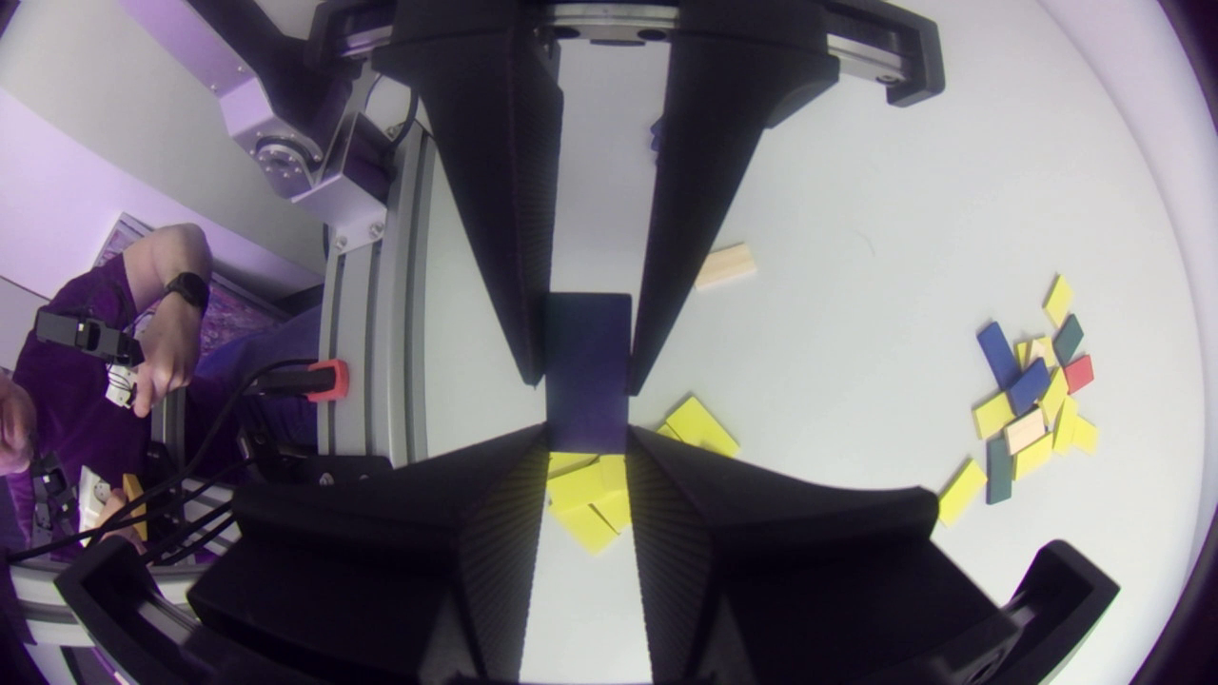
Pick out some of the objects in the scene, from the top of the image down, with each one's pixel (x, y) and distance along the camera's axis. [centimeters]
- yellow block: [694, 424]; 23.8 cm
- yellow block: [560, 462]; 25.1 cm
- yellow block: [581, 486]; 23.9 cm
- yellow block: [615, 508]; 23.4 cm
- yellow block: [586, 525]; 23.6 cm

